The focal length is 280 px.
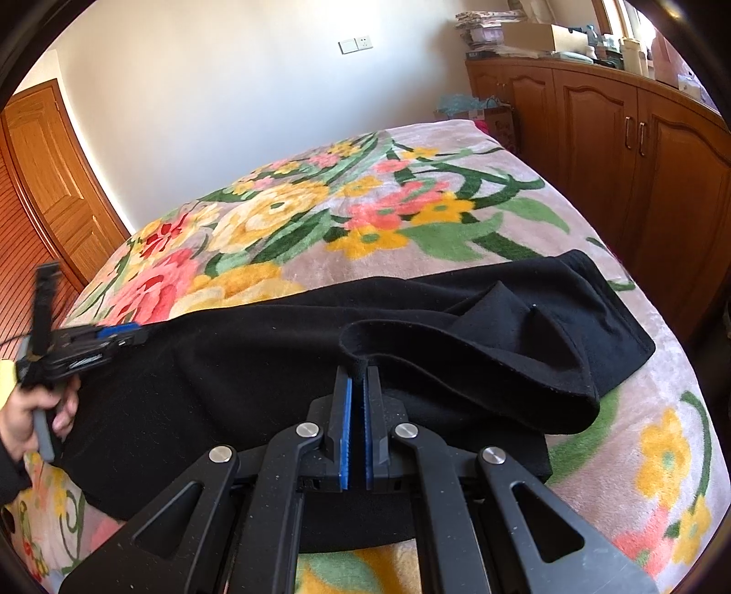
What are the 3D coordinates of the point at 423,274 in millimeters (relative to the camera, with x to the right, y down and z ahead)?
(69, -35, 288)

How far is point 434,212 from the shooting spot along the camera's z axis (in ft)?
1.188

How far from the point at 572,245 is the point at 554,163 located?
3.000 feet

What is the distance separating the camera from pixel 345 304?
0.849ft

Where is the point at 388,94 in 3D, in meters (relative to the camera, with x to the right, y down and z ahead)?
(0.168, -1.142, 1.188)

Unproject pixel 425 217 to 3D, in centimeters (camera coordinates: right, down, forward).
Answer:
(9.2, -12.3, 36.0)

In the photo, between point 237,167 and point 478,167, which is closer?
point 478,167

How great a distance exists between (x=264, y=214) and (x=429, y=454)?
0.575m

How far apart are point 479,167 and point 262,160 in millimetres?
1355

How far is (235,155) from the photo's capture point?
1.343 meters

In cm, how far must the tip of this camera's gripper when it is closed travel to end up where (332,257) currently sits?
24.9

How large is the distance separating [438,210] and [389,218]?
0.233 feet

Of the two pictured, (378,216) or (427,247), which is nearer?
(427,247)

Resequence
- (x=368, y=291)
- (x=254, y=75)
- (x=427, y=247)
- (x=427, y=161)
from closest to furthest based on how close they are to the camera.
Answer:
1. (x=368, y=291)
2. (x=427, y=247)
3. (x=427, y=161)
4. (x=254, y=75)

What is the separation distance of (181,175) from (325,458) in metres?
1.897

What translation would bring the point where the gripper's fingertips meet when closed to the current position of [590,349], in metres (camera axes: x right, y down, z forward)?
(0.187, -0.003, 0.039)

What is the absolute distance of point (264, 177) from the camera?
0.745 metres

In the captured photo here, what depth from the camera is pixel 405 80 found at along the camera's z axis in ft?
3.709

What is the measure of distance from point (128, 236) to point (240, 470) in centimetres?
227.4

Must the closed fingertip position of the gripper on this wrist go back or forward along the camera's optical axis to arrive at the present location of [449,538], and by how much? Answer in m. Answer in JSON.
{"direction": "back", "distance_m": 0.089}

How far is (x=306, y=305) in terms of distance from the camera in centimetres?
27.1

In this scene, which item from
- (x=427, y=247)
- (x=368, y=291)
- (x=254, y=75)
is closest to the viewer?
(x=368, y=291)

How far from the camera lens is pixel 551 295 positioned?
209 mm

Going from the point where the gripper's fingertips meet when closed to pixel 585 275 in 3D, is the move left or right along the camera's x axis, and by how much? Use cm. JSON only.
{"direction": "right", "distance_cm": 21.7}

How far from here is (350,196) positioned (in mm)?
472

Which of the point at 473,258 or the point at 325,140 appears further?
the point at 325,140

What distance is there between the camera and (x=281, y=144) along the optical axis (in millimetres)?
1336
